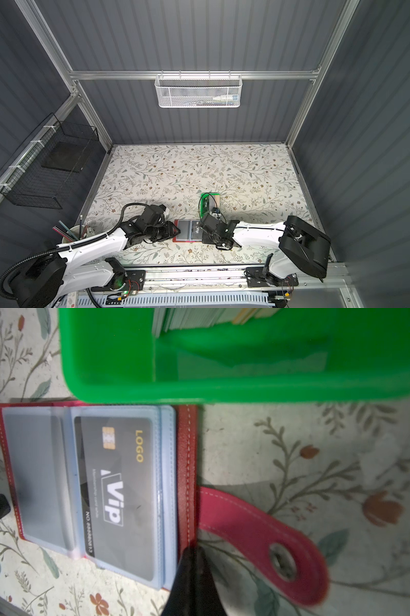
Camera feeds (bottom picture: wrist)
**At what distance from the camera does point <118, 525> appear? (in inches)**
4 inches.

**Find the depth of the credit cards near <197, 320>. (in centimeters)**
7 centimeters.

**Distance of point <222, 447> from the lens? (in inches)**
3 inches.

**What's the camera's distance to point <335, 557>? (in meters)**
0.08 meters.

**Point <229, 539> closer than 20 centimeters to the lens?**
Yes.

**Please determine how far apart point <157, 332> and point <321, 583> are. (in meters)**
0.13 meters.

